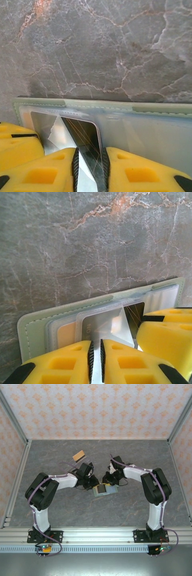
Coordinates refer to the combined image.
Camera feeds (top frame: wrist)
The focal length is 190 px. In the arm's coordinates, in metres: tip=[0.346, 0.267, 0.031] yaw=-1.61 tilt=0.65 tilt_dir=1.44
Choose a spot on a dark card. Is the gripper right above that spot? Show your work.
Dark card: pixel (85, 137)
Going straight down, the gripper lands at: (101, 145)
Offset right in the picture ≈ -0.010 m
Offset up in the picture ≈ 0.001 m
Picture right, in the arm's axes = (cos(yaw), sin(yaw)) = (cos(-1.61), sin(-1.61)) = (-0.039, -0.999)
Picture up, in the arm's axes = (-sin(yaw), cos(yaw)) = (0.999, -0.039)
Move = offset right * picture right + offset up * picture up = -0.010 * (-0.039, -0.999) + 0.001 * (0.999, -0.039) = (0.001, 0.010) m
New position = tip + move = (0.346, 0.267) + (0.001, 0.010) = (0.347, 0.277) m
Distance to move = sqrt(0.001^2 + 0.010^2) = 0.010 m
Lined up (within 0.02 m)? 0.010 < 0.02, so yes
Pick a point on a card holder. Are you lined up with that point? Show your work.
Card holder: pixel (126, 105)
Going straight down, the gripper lands at: (101, 145)
Offset right in the picture ≈ 0.011 m
Offset up in the picture ≈ 0.026 m
Picture right, in the arm's axes = (cos(yaw), sin(yaw)) = (cos(-1.61), sin(-1.61)) = (-0.039, -0.999)
Picture up, in the arm's axes = (-sin(yaw), cos(yaw)) = (0.999, -0.039)
Move = offset right * picture right + offset up * picture up = 0.011 * (-0.039, -0.999) + 0.026 * (0.999, -0.039) = (0.026, -0.012) m
New position = tip + move = (0.346, 0.267) + (0.026, -0.012) = (0.372, 0.255) m
Distance to move = sqrt(0.026^2 + (-0.012)^2) = 0.029 m
Lined up (within 0.02 m)? 0.029 >= 0.02, so no
